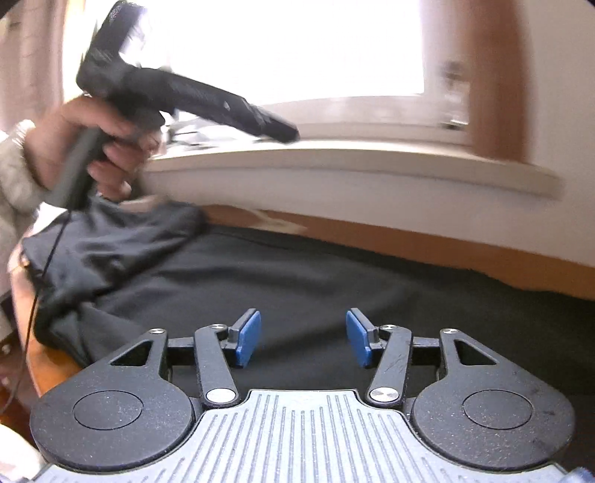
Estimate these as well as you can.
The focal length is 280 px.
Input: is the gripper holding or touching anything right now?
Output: no, it looks empty
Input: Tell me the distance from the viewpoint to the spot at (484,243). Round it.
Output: 32 cm
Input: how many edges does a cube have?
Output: 12 edges
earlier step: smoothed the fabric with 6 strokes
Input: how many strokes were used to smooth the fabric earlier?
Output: 6 strokes
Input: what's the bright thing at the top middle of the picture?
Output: a window
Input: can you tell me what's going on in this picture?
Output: a gripper with blue-tipped fingers faces dark fabric spread on a wooden surface by a bright window, while a hand on the left holds up a dark handheld device with a cable.
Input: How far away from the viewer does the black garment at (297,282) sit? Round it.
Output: 29 cm
